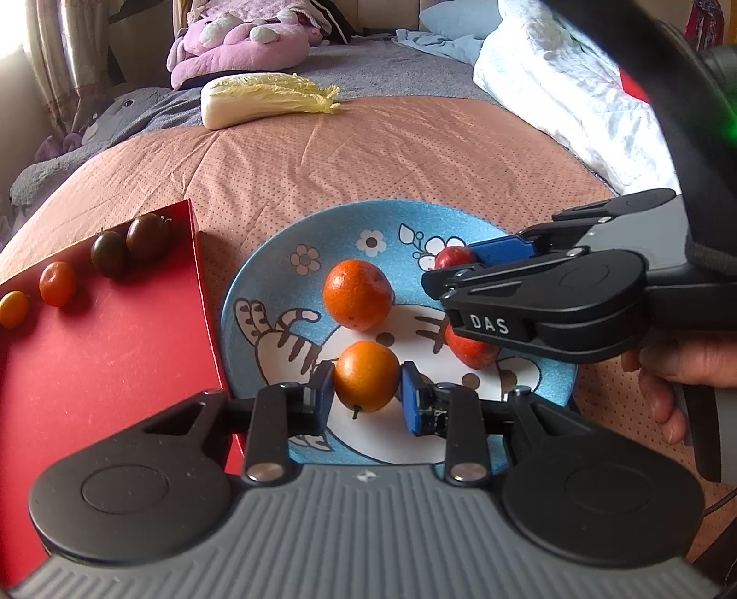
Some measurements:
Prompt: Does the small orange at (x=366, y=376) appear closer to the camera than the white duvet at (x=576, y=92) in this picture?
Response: yep

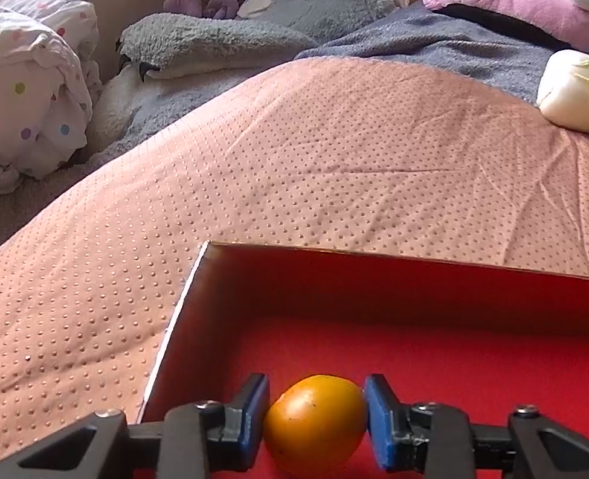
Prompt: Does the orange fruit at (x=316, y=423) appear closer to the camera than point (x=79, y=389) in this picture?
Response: yep

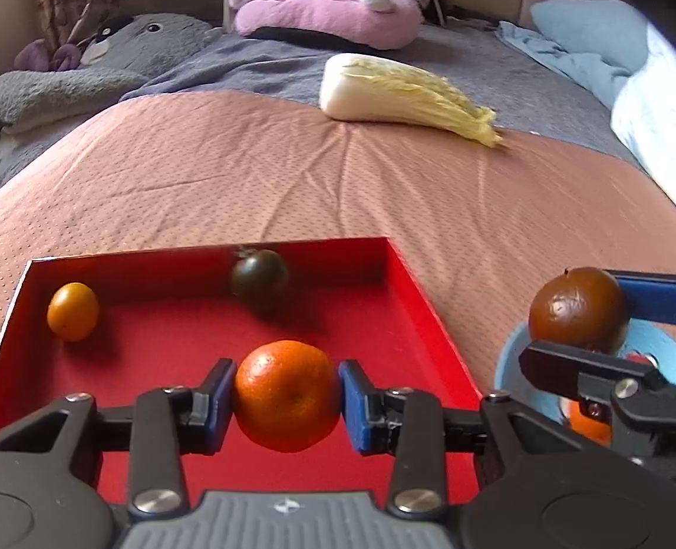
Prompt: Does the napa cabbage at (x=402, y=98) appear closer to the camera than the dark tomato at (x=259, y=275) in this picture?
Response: nope

